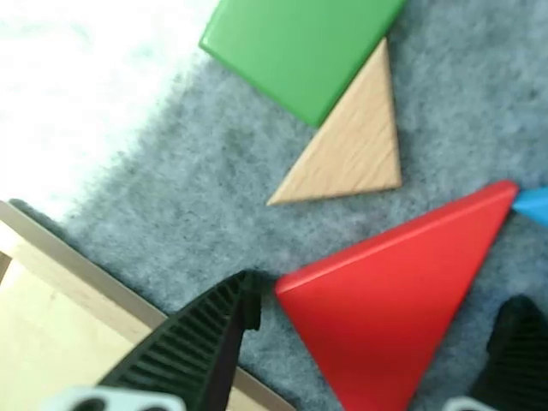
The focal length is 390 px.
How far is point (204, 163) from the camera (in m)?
0.110
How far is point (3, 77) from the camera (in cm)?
11.1
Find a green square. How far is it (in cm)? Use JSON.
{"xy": [299, 43], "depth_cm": 8.8}
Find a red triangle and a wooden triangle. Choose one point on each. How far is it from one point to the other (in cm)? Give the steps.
Red triangle: pixel (402, 290), depth ≈ 10.5 cm
Wooden triangle: pixel (350, 155), depth ≈ 9.4 cm
Offset in the image plane ≈ 3.9 cm
Depth offset = 10.5 - 9.4 = 1.1 cm
Straight-line distance = √(offset in the image plane² + depth offset²) = √(3.9² + 1.1²) = 4.1 cm
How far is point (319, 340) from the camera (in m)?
0.114
